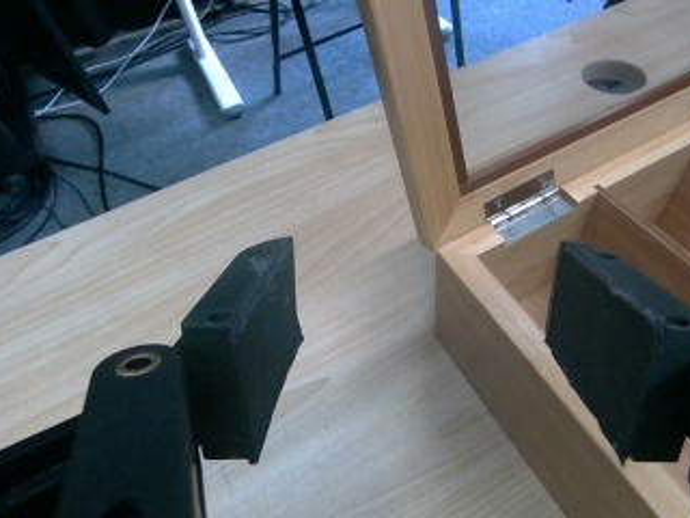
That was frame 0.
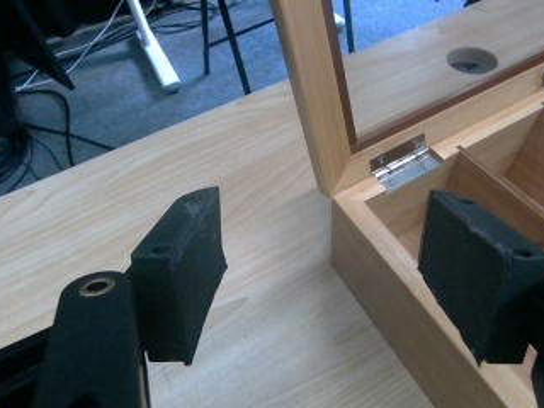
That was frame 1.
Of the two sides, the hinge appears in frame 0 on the right.
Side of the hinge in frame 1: right.
